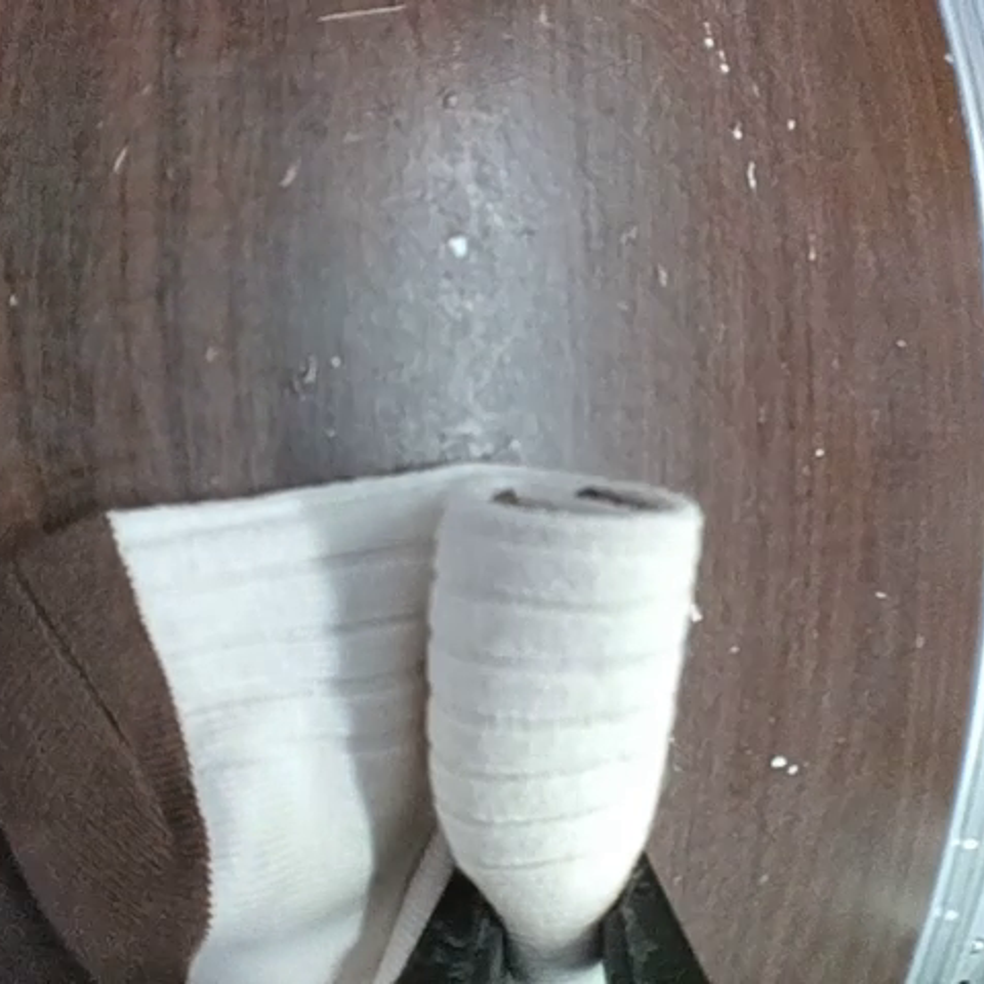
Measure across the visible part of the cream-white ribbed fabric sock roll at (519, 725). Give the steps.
Real span ≈ 2.8 cm
Endpoints: (429, 713), (667, 745)
Apparent span = sqrt((667 - 429)^2 + (745 - 713)^2) = 240 px
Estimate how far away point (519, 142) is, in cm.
9.2
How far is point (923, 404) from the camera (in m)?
0.17
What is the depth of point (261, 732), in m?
0.08
